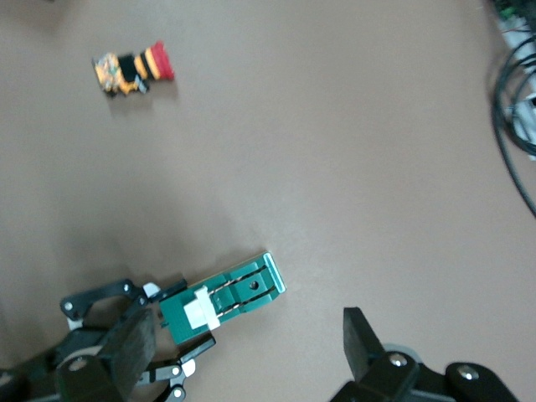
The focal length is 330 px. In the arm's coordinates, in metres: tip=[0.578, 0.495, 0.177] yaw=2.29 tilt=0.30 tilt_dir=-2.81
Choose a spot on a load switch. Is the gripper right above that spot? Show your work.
Load switch: at (230, 297)
Where the gripper would land: (240, 291)
Offset right in the image ≈ -0.009 m
Offset up in the image ≈ -0.007 m
Image right, in the arm's axes = (cos(yaw), sin(yaw)) = (cos(2.29), sin(2.29)) = (-0.659, 0.752)
Image up, in the arm's axes = (-sin(yaw), cos(yaw)) = (-0.752, -0.659)
Move = offset right × image right + offset up × image up = -0.009 × (-0.659, 0.752) + (-0.007) × (-0.752, -0.659) = (0.011, -0.002) m
Goal = tip + move = (0.578, 0.495) + (0.011, -0.002) = (0.589, 0.493) m
Distance to move = √(0.011² + (-0.002)²) = 0.011 m
Lined up (within 0.02 m)? 0.011 < 0.02, so yes
